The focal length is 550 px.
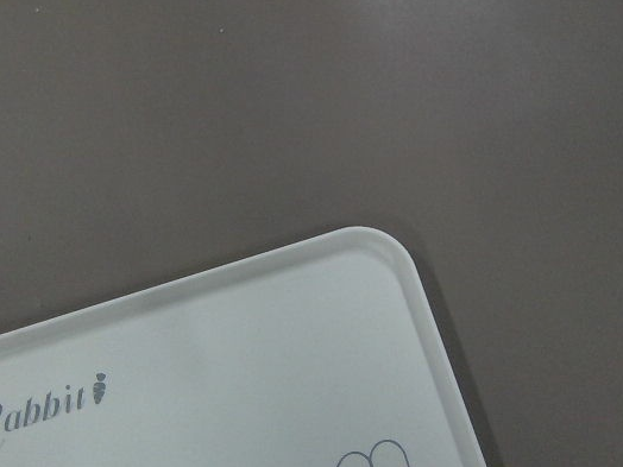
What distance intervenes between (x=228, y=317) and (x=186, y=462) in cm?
8.4

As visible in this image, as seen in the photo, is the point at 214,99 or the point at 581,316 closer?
the point at 581,316

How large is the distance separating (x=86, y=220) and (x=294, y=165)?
132 mm

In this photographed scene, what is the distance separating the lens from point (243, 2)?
1.222 ft

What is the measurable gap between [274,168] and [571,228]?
18.6 cm

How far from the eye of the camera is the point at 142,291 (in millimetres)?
326

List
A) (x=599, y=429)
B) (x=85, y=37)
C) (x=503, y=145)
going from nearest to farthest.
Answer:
(x=599, y=429)
(x=503, y=145)
(x=85, y=37)

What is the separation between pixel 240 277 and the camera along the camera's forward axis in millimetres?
331

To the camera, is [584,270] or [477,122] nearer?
[584,270]

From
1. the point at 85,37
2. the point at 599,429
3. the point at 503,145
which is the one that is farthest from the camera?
the point at 85,37

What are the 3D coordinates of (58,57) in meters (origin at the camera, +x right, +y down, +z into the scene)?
(-0.165, -0.115, 0.367)

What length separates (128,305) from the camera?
32.7cm

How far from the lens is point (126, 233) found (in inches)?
13.41

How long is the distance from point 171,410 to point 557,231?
252 mm

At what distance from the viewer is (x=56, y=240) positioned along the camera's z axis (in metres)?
0.341

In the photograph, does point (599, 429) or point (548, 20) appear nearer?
point (599, 429)

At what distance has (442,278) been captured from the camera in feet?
1.083

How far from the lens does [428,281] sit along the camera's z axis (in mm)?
330

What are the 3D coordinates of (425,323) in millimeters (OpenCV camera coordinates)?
(66, 52, 318)

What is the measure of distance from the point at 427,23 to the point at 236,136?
14.7 cm

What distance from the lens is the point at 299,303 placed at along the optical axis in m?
0.327

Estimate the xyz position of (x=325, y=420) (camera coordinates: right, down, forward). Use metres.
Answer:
(0.008, 0.106, 0.312)

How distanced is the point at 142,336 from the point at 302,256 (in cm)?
10.5
